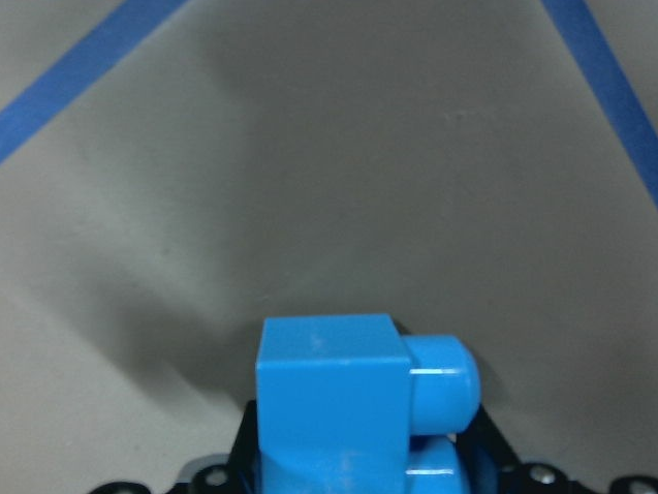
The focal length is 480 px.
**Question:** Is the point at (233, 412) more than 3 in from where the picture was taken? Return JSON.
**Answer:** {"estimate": true}

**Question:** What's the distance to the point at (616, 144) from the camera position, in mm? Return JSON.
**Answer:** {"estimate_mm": 149}

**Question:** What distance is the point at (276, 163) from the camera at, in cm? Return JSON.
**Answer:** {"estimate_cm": 15}

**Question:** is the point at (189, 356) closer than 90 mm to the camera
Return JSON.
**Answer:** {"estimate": false}

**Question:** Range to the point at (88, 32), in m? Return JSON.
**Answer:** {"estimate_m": 0.14}

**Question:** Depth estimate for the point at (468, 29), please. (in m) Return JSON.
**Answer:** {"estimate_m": 0.14}

